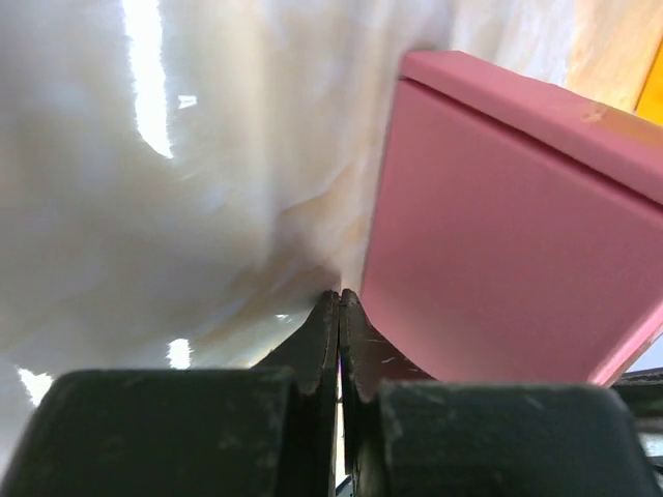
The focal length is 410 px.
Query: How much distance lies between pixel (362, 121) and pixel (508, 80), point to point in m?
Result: about 0.039 meters
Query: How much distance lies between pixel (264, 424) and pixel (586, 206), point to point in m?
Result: about 0.082 meters
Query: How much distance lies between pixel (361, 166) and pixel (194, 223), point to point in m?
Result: about 0.054 meters
